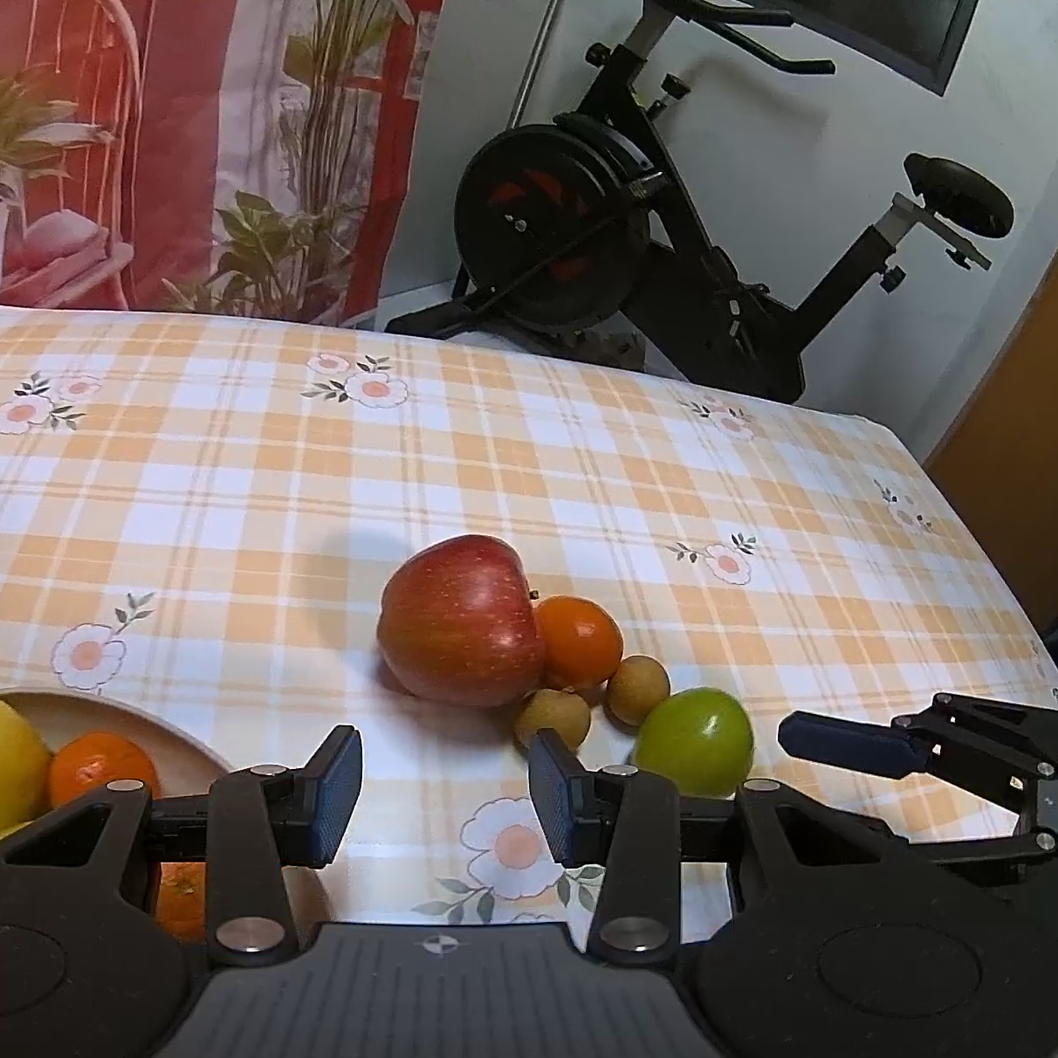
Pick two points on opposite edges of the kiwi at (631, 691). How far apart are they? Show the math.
Actual size ≈ 2.8 cm
Edges: (610, 713), (660, 664)
Size in pixels = √((660 - 610)² + (713 - 664)²) = 70 px
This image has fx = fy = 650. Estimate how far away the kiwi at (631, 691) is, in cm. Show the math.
Depth = focal length × actual size / size in pixels = 650 × 2.8 / 70 = 26.0 cm
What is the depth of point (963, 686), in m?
0.318
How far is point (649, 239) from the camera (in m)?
1.109
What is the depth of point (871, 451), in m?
0.493
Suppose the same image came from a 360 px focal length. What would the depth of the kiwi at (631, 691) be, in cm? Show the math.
Depth = focal length × actual size / size in pixels = 360 × 2.8 / 70 = 14.4 cm
